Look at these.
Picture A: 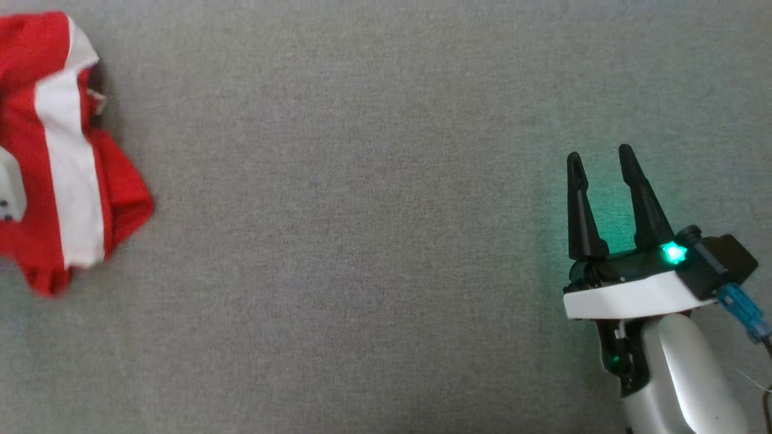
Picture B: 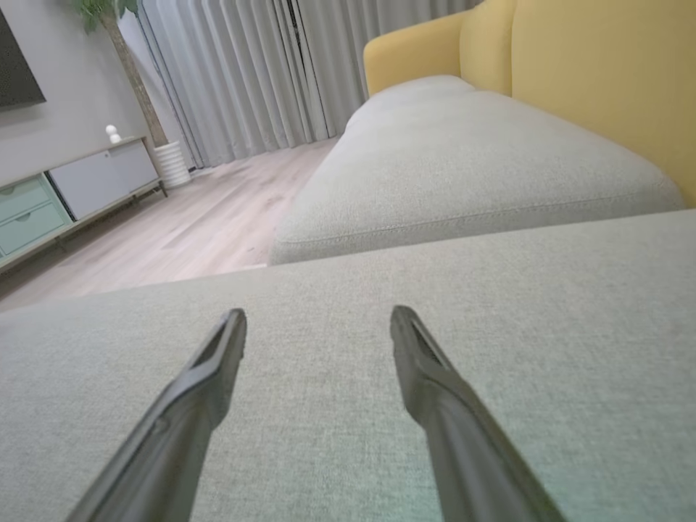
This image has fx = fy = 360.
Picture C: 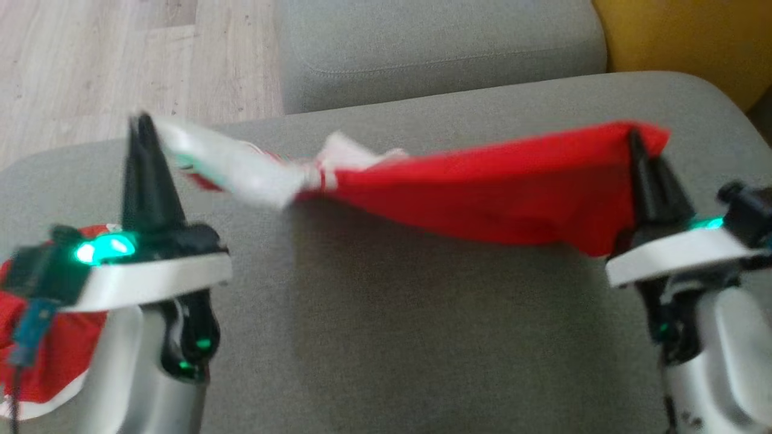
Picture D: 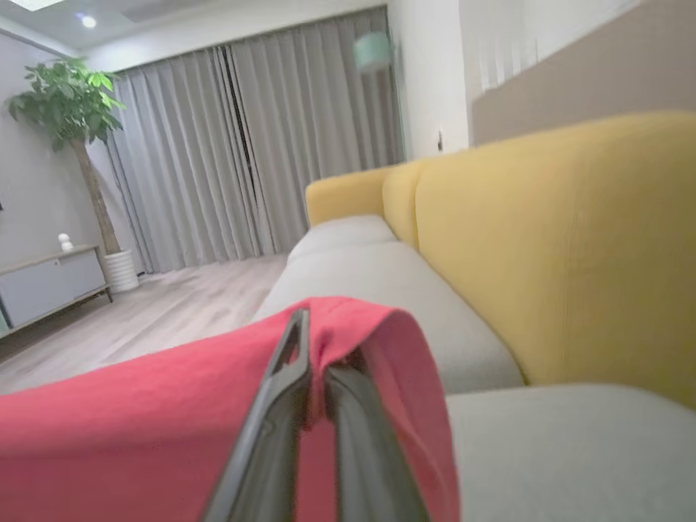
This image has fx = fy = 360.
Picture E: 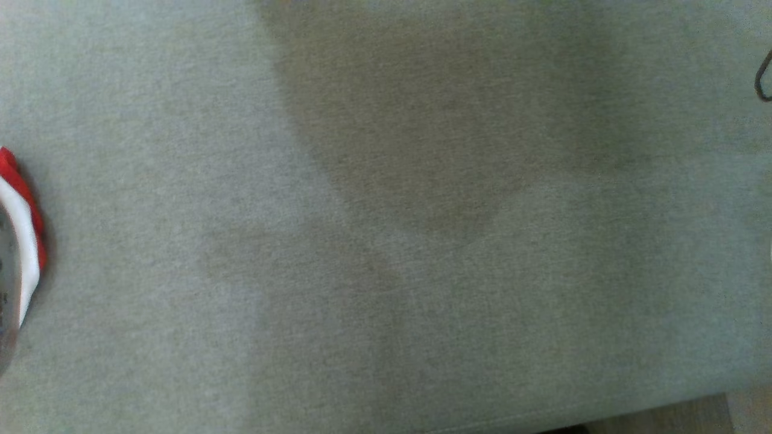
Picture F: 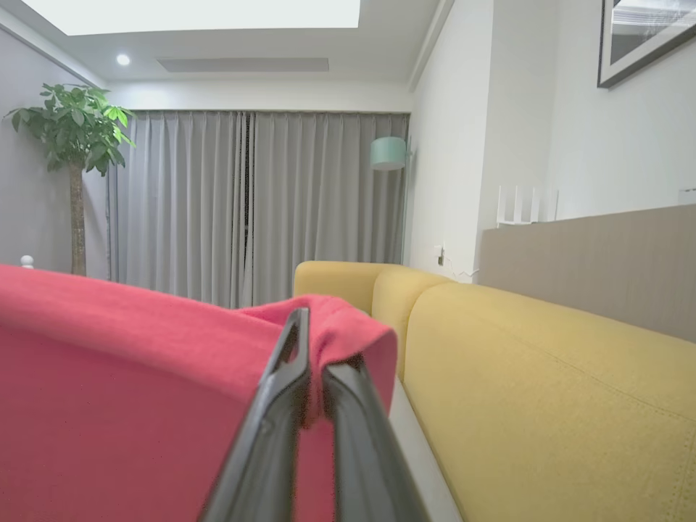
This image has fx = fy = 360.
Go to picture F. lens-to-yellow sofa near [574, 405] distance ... 17 in
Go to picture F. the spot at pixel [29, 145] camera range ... 97 in
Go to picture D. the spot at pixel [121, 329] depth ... 81 in
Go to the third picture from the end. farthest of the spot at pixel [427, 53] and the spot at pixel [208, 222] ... the spot at pixel [208, 222]
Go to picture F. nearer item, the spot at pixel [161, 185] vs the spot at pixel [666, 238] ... the spot at pixel [666, 238]
